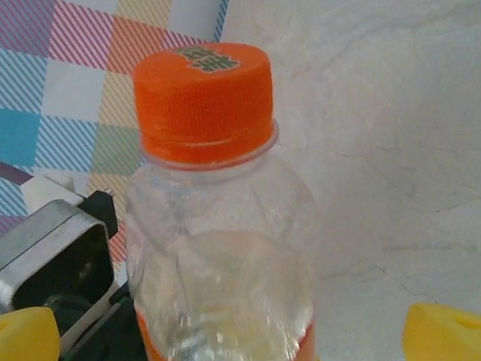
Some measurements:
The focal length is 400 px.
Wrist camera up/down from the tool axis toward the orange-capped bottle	Up.
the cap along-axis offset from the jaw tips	2.1 cm.
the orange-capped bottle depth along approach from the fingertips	1.8 cm.
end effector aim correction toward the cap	Left: 0.6 cm and up: 4.9 cm.
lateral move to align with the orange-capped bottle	Left: 0.2 cm.
